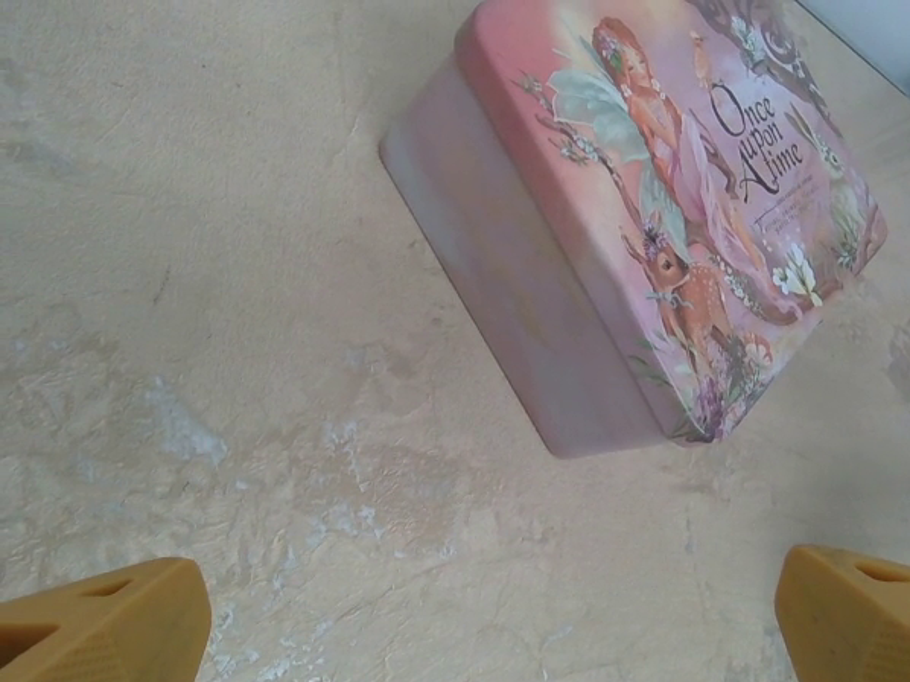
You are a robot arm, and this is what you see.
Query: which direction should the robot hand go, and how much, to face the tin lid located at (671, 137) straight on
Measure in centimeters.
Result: 7.7 centimeters to the right and 4.8 centimeters up.
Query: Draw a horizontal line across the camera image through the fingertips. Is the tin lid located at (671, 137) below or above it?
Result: In the camera image, the tin lid located at (671, 137) is above the fingertips.
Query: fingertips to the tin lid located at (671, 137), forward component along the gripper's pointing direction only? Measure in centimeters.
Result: 19.2 centimeters along the approach axis.
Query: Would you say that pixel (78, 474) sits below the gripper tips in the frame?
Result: No.
